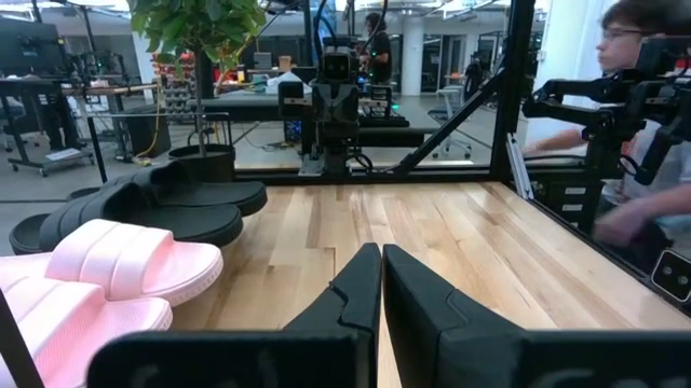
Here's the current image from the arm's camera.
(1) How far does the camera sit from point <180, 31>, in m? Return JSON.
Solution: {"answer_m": 0.548}
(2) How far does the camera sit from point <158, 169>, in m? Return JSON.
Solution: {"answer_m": 0.601}
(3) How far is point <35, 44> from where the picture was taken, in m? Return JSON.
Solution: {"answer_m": 3.523}
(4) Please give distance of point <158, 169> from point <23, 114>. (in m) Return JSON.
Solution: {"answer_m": 4.131}
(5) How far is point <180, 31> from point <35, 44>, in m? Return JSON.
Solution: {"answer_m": 4.369}
